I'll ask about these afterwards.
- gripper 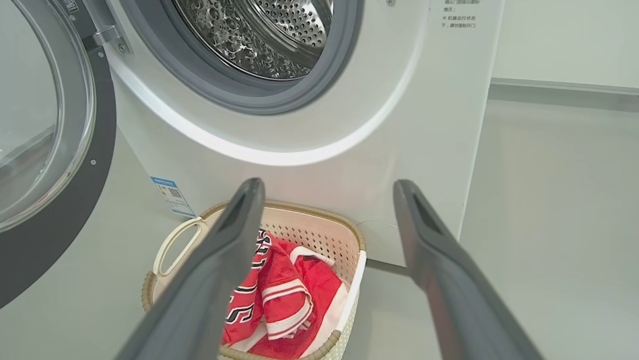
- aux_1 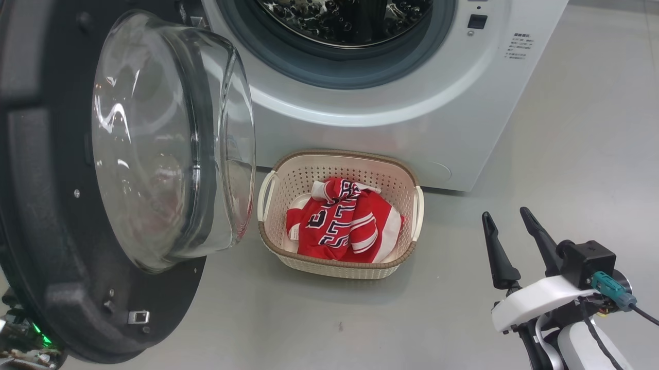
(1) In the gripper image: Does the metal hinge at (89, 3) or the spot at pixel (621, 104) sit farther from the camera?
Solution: the spot at pixel (621, 104)
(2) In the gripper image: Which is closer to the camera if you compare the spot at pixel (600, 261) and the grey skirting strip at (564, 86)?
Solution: the spot at pixel (600, 261)
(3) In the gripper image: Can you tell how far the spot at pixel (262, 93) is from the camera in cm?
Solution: 43.4 cm
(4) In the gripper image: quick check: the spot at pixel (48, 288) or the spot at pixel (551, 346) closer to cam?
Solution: the spot at pixel (551, 346)
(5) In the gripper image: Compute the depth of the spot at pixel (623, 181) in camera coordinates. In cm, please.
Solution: 63.3 cm
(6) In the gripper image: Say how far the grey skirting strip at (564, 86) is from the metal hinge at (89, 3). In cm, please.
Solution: 98.0 cm
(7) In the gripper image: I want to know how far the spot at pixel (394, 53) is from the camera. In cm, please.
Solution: 33.4 cm
